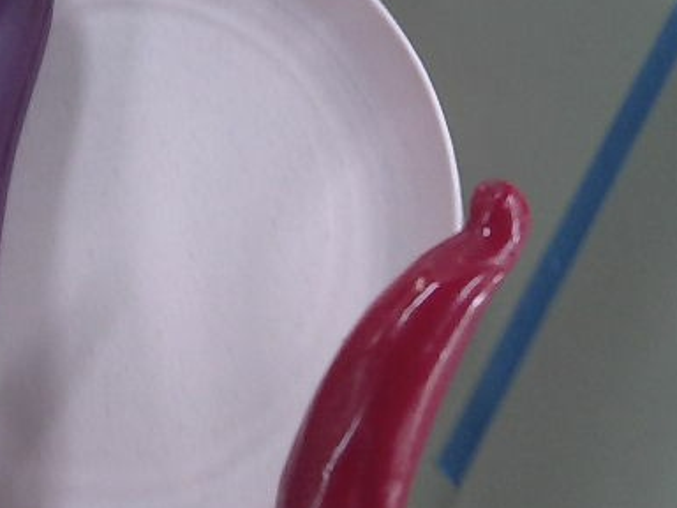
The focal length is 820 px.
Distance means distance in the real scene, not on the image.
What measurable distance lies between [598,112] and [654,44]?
3.7 cm

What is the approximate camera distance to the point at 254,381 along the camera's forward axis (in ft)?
0.902

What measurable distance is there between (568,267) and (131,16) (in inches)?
7.17

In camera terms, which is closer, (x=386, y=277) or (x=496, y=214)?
(x=496, y=214)

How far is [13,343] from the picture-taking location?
0.270m

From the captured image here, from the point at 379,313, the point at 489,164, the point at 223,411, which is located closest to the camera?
the point at 379,313

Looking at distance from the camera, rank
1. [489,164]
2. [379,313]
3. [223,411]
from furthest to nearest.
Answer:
[489,164]
[223,411]
[379,313]

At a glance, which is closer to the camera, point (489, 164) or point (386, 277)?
point (386, 277)

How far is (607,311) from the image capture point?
29.6 cm

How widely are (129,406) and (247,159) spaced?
0.094m

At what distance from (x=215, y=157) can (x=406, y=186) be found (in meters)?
0.068

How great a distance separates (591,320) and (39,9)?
21.7cm

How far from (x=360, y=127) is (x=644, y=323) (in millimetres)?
119

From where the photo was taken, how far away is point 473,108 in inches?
12.00

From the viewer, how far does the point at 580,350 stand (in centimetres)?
29.2

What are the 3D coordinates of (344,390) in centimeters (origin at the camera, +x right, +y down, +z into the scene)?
(0.1, 2.3, 14.0)

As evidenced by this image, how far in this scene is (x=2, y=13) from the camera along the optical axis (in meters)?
0.254

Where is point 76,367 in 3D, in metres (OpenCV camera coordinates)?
(-0.087, 0.038, 0.271)

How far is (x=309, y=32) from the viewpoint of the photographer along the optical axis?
0.292 metres

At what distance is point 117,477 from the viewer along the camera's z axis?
266 millimetres

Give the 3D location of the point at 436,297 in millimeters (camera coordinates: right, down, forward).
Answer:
(17, 7, 146)

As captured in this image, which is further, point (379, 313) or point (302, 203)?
point (302, 203)

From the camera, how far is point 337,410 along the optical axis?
0.138m
